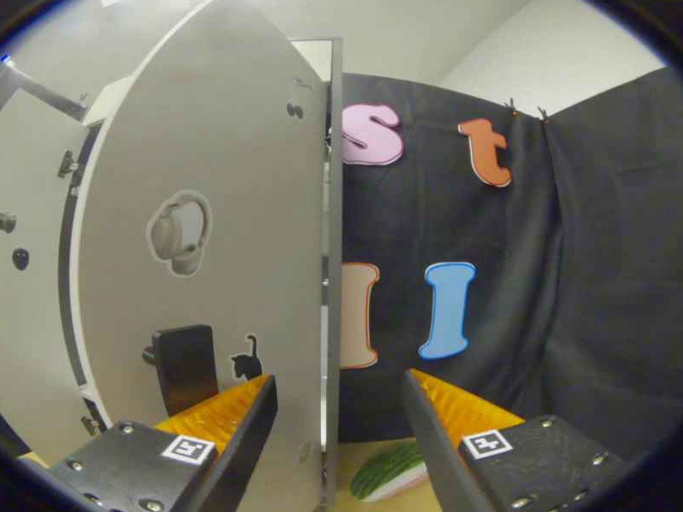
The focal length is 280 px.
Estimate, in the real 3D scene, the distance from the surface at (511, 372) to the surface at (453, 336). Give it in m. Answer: 0.315 metres
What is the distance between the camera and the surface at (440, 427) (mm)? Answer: 81 millimetres
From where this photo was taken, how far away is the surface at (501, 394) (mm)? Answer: 716 millimetres
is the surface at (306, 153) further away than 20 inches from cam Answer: no
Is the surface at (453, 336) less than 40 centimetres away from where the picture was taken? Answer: no
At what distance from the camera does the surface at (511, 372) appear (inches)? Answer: 28.2 inches
